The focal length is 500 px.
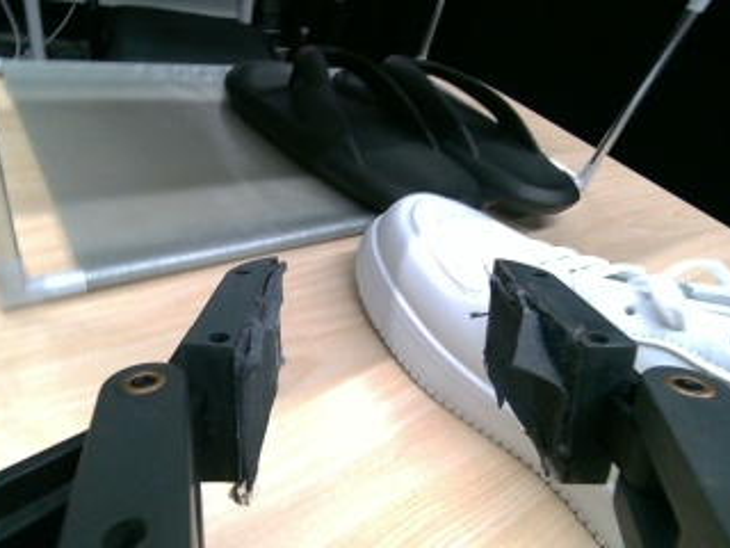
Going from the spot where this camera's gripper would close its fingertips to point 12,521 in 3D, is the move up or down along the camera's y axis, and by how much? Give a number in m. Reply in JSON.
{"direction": "down", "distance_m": 0.021}

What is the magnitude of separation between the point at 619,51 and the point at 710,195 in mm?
249

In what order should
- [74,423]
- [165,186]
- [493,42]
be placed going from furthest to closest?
[493,42] → [165,186] → [74,423]

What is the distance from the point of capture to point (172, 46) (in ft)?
3.600

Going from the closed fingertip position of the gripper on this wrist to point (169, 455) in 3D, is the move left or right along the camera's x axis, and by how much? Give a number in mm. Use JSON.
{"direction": "left", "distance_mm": 26}

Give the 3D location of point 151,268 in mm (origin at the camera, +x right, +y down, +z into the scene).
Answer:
(-110, -3, 249)

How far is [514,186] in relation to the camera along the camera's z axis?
0.378m

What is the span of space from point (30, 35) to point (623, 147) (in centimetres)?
186.6

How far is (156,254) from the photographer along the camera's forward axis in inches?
10.03

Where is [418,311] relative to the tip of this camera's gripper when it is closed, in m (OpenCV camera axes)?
(0.020, 0.010, 0.123)

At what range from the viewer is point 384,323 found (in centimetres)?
25.2

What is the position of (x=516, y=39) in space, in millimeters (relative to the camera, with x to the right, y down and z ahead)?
(247, -383, 819)

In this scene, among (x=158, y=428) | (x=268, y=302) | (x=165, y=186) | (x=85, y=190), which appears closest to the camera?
(x=158, y=428)

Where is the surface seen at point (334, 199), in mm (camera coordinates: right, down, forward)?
(-22, -53, 352)

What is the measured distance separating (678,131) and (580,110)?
14.3 centimetres

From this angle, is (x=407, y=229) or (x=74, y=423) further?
(x=407, y=229)

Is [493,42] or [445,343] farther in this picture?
[493,42]

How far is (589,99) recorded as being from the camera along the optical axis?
0.756 metres

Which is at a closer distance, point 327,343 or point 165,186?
point 327,343

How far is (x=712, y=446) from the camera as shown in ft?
0.187

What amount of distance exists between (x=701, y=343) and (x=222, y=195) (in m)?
0.266

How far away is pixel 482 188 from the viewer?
0.360m

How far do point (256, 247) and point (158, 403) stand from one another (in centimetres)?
22.8

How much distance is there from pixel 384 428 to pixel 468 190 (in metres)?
0.187

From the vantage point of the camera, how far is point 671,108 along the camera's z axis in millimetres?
753

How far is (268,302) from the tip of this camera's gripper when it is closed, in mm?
32

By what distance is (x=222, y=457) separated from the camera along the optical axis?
7.5 centimetres
